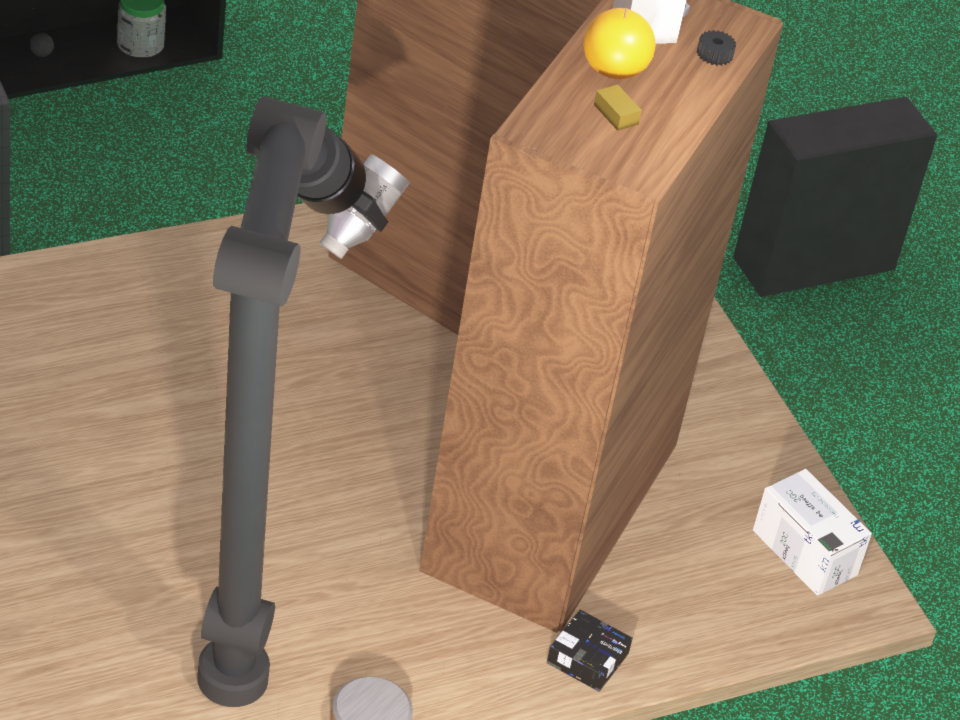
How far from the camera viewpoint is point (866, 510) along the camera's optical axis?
167.73 inches

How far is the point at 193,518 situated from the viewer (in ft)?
9.777

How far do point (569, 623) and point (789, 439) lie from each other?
0.448 m

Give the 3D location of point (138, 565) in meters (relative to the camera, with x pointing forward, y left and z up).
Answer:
(2.920, 0.379, -0.228)

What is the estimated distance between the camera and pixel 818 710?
12.951ft

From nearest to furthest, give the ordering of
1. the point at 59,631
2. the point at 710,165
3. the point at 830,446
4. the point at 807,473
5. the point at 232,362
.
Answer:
1. the point at 232,362
2. the point at 710,165
3. the point at 59,631
4. the point at 807,473
5. the point at 830,446

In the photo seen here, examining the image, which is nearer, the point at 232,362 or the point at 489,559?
the point at 232,362

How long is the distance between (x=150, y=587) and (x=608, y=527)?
1.683 ft

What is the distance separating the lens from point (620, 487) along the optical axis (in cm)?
291.4

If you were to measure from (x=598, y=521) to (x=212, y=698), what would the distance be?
0.459m

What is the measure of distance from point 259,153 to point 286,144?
0.089ft

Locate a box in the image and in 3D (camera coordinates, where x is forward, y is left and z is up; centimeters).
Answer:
[589,650], at (287.4, -12.0, -31.7)

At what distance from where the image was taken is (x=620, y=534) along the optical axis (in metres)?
3.038

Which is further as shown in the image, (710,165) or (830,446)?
(830,446)

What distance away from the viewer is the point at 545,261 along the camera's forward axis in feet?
8.511

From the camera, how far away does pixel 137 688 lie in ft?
9.178

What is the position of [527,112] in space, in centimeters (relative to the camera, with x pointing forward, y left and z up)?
(256.4, -4.6, 24.1)

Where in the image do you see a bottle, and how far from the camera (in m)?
[354,222], 2.791 m

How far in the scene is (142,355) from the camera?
315.7 centimetres
